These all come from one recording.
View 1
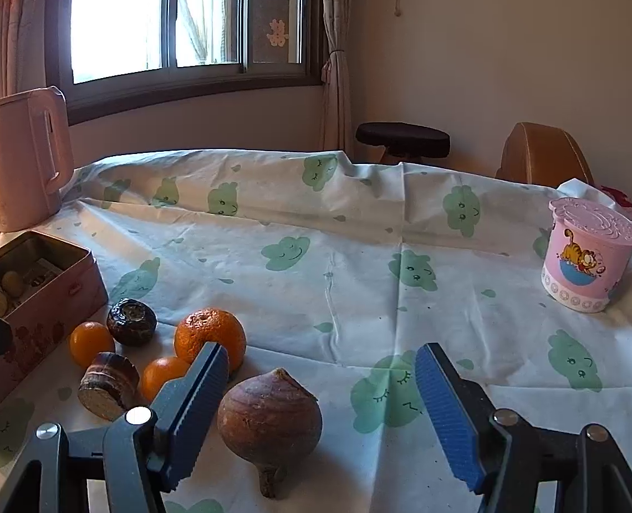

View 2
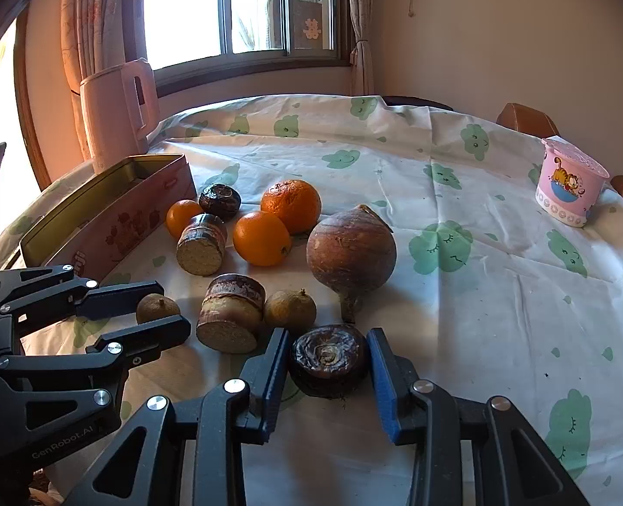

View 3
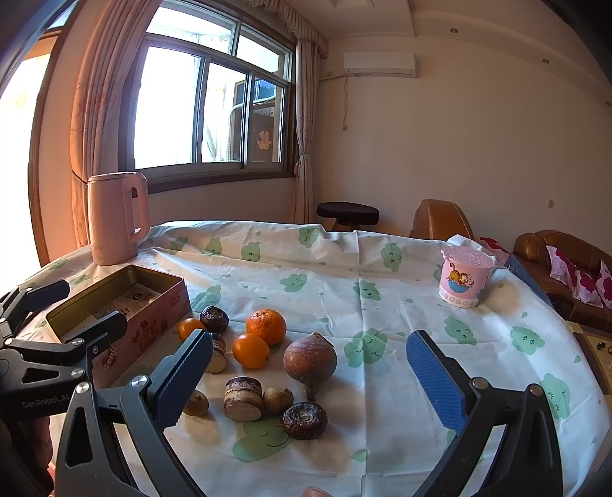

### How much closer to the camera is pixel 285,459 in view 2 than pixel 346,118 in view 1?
218.0cm

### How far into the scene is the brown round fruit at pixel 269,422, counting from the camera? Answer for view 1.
Approximately 13.1cm

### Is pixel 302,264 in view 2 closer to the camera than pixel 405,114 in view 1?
Yes

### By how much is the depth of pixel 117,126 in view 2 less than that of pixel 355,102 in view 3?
174.1cm

